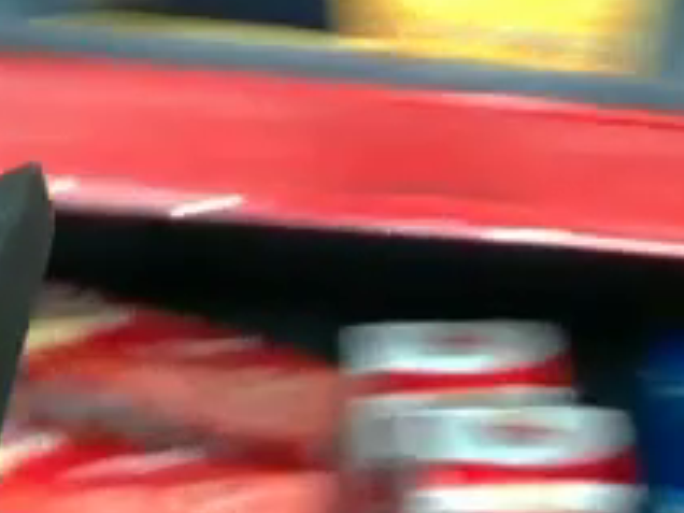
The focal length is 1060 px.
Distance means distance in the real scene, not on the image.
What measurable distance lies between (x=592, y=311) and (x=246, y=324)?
0.225 meters

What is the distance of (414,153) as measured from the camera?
0.971ft

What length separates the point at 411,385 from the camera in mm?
582

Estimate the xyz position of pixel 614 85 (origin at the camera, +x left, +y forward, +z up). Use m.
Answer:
(-0.076, 0.292, 0.048)

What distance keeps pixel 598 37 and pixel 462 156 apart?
0.161 feet

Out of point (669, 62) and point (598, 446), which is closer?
point (669, 62)

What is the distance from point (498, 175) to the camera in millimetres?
298

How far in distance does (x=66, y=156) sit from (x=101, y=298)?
362 mm

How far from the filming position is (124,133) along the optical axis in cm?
30.2

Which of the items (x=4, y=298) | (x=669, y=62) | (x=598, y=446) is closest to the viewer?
(x=4, y=298)

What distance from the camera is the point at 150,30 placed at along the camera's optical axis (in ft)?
0.989

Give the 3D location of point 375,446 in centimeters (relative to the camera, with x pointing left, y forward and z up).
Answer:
(-2.0, 61.3, -11.0)

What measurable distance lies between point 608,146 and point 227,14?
11.3 cm

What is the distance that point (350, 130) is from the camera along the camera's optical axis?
29.4 centimetres

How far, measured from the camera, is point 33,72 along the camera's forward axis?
298 mm

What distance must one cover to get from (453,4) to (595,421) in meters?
0.343

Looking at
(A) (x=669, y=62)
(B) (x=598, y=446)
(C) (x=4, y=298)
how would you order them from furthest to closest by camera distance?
(B) (x=598, y=446) > (A) (x=669, y=62) > (C) (x=4, y=298)

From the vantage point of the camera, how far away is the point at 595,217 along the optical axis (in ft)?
0.985

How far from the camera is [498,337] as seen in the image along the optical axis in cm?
59.8

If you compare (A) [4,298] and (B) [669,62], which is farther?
(B) [669,62]

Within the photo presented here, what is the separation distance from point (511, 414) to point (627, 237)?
0.286 meters

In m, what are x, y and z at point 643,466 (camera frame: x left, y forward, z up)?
(-0.170, 0.588, -0.118)
